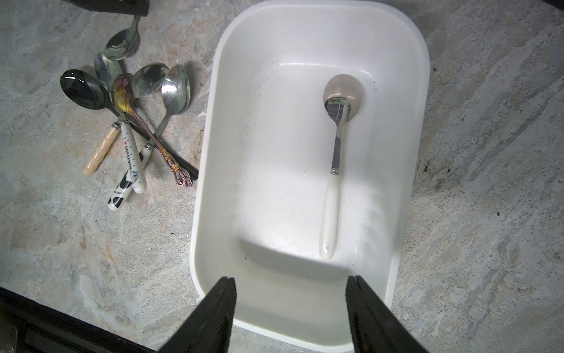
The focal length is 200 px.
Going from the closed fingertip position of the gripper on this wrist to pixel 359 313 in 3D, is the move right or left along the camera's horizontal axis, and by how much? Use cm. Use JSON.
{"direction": "right", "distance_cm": 2.9}

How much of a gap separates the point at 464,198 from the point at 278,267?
0.639ft

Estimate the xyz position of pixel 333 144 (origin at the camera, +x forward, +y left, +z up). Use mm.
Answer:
(206, -50, 29)

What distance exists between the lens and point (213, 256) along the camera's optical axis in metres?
0.194

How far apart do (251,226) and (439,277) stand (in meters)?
0.196

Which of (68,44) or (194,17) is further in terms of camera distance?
(68,44)

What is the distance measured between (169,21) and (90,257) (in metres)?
0.302

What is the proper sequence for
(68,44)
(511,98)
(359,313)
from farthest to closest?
1. (68,44)
2. (511,98)
3. (359,313)

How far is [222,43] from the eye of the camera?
0.544 feet

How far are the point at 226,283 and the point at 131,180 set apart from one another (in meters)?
0.199

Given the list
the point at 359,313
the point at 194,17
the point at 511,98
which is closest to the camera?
the point at 359,313

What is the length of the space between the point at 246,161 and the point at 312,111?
88 millimetres

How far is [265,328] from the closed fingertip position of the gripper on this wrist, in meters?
0.104

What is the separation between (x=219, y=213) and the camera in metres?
0.201

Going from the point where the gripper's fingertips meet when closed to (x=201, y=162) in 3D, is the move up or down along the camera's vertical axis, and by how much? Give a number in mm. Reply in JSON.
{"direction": "up", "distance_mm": 60}

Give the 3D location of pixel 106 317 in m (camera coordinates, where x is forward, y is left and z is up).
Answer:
(0.265, 0.240, -0.178)

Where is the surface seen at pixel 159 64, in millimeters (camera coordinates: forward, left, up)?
(239, 152, 123)

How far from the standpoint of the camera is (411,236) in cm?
19.9

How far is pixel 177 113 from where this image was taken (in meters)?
0.237

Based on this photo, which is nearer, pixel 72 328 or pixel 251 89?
pixel 251 89

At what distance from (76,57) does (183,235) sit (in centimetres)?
25.7

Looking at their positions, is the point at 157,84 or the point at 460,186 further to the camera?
the point at 157,84

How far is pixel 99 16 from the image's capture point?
249mm

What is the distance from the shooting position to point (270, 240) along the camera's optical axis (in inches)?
8.64

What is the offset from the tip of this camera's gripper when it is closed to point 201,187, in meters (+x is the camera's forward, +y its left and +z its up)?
(0.073, 0.072, 0.040)

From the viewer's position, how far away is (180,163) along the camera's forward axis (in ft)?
0.785

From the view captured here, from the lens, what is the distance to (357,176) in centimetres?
20.2
